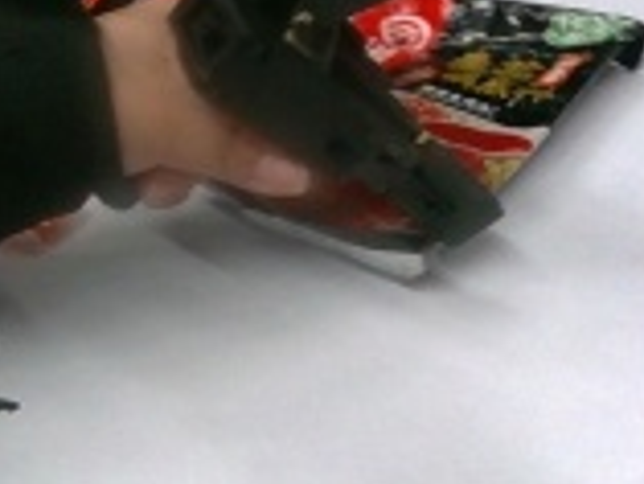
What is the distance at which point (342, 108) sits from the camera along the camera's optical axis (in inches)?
11.47

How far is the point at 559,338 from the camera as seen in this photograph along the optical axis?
1.090 feet

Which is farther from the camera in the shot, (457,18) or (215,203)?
(457,18)

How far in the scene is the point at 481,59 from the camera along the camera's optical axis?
0.46 m

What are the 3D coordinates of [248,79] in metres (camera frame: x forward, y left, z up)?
(0.279, 0.024, 0.051)

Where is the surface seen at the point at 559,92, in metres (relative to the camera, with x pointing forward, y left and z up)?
(0.425, -0.110, 0.070)

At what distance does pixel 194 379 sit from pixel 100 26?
0.452ft

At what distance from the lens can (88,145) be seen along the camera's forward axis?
0.30 meters

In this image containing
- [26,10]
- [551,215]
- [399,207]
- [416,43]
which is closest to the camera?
[26,10]

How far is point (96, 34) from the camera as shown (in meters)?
0.30

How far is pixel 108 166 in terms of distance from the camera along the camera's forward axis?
1.015 ft

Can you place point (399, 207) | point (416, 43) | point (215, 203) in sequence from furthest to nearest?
point (416, 43) > point (215, 203) > point (399, 207)

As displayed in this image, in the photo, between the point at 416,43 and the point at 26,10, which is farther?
the point at 416,43

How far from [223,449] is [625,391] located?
0.452 feet

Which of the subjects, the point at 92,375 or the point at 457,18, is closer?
the point at 92,375

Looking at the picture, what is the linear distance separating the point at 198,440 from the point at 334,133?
0.397ft

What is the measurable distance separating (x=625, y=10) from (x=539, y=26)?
0.223 ft

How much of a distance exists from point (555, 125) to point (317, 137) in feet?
0.52

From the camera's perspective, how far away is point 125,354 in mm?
360

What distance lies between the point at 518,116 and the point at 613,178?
4.9 centimetres

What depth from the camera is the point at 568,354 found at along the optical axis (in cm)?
32.6

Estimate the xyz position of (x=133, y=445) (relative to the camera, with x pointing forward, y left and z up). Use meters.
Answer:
(0.324, 0.070, -0.074)

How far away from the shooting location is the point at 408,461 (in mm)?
303
